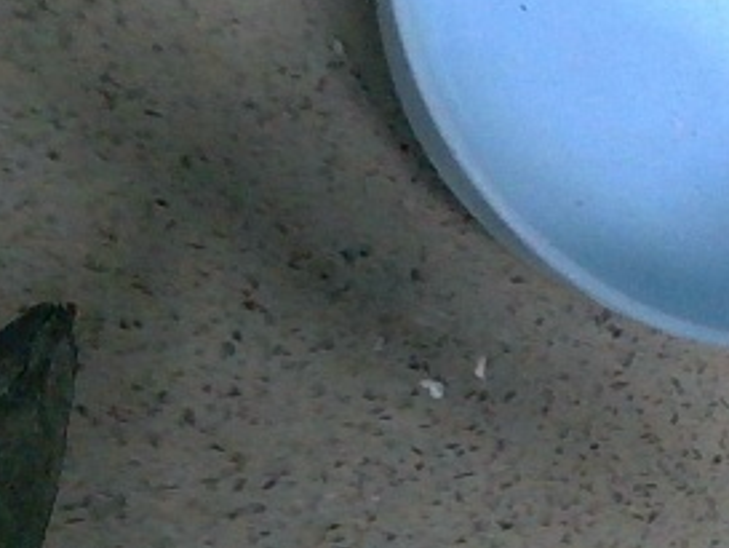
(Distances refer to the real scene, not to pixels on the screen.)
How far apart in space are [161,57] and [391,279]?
62mm

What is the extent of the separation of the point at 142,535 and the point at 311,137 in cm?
7.9

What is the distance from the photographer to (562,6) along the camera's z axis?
0.742 ft

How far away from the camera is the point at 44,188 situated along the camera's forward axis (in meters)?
0.194

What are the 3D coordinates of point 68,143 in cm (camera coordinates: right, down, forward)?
(-5.4, -2.4, 19.6)

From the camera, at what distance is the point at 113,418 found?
19.5 cm

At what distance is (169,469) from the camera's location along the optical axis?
198 mm

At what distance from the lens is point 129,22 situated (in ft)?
0.657

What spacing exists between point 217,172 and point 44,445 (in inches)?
4.43

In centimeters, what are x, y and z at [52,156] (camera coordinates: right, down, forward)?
(-5.7, -2.2, 19.5)

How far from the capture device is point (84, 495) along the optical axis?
0.193 m

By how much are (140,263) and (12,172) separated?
0.092ft

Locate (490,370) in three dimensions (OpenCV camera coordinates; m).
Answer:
(0.025, 0.019, 0.217)

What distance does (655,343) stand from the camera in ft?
0.749

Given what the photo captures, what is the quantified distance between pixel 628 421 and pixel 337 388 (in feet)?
0.207

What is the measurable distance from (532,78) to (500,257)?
0.126 ft

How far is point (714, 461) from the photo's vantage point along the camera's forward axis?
0.229 m

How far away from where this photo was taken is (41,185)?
194 mm
